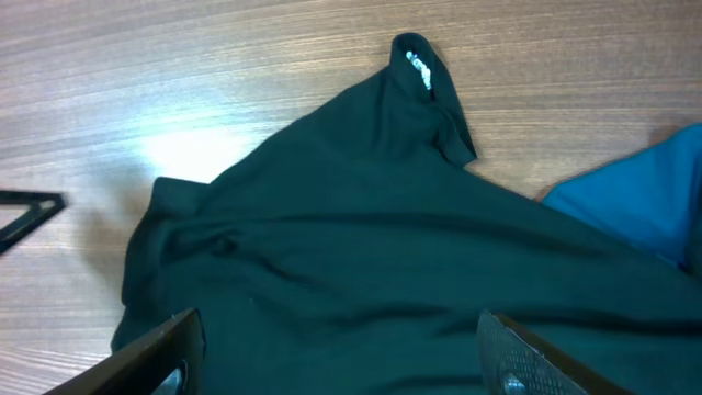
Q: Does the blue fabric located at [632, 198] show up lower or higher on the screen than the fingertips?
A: higher
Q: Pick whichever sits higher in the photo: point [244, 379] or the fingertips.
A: the fingertips
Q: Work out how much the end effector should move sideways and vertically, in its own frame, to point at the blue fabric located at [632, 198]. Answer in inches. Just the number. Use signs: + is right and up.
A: 10.0, -2.4
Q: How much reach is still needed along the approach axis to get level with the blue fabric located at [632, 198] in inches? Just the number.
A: 8.6
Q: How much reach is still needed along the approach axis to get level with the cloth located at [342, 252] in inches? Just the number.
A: 9.5
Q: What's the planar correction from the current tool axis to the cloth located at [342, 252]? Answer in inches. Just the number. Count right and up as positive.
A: -0.3, -5.4
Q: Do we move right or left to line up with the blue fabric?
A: right
